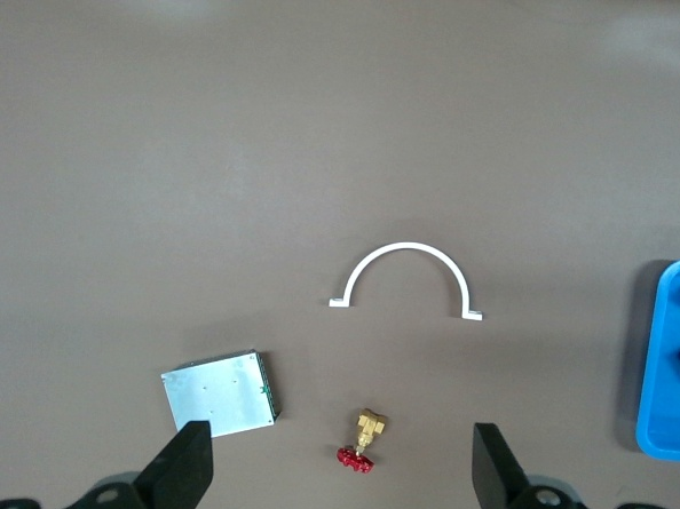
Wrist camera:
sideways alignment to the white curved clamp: 3 centimeters left.
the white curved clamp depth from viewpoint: 57 centimeters.
